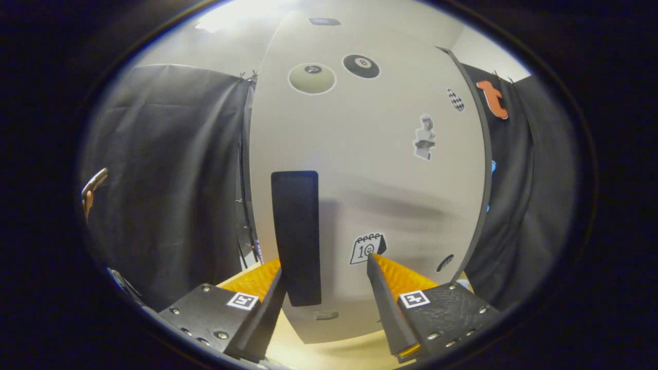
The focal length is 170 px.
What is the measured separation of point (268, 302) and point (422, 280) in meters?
0.100

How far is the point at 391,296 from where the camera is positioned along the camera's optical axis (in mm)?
76

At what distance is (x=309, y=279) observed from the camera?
11.4cm

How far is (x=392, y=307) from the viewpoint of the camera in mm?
66

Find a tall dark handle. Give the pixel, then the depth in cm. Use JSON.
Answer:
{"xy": [296, 237], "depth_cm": 10.7}

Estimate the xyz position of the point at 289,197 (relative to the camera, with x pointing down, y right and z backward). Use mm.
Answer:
(4, -27, -104)

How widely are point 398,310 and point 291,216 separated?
0.302ft

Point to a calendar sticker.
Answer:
(366, 248)

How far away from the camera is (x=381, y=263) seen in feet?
0.398

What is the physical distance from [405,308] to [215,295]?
0.102 m

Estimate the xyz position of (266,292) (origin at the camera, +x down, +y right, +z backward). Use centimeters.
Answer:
(7.1, -4.1, -8.0)

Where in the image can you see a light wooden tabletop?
(334, 355)

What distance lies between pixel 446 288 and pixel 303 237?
10.3 centimetres

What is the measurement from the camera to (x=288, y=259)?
0.356ft

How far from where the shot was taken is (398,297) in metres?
0.074

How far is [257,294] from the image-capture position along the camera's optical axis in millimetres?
76

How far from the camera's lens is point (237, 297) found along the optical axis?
0.063 meters

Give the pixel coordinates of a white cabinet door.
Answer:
[381, 170]
